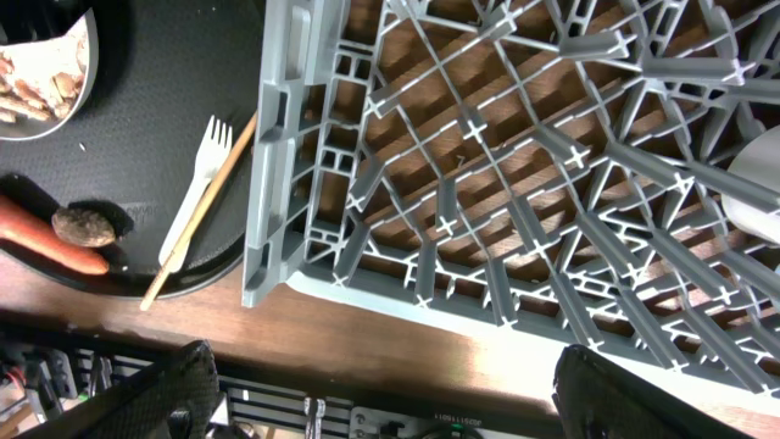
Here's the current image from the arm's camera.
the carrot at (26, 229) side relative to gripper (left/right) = left
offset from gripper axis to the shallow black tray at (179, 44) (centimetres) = 16 left and 7 up
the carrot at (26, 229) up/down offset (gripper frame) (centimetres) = 8 down
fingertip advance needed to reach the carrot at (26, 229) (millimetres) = 242
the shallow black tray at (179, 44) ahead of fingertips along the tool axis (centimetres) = 25
